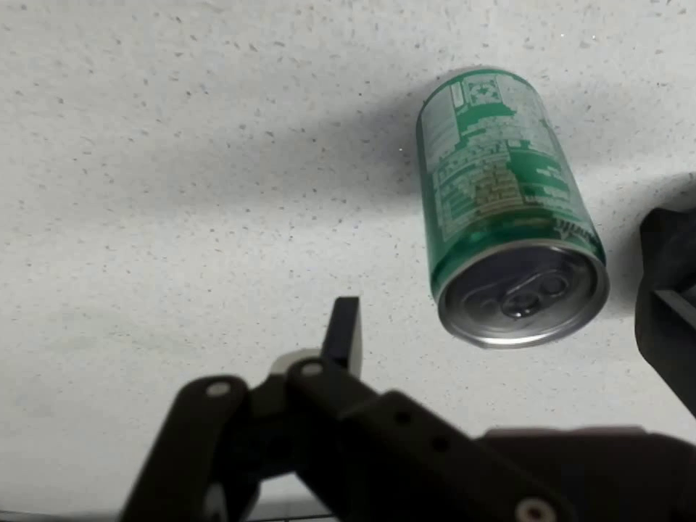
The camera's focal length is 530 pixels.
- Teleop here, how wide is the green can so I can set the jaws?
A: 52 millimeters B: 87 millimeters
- A: 52 millimeters
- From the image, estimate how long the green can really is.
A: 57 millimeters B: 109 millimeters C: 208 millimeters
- B: 109 millimeters
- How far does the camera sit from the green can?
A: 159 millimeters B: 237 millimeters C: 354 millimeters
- A: 159 millimeters
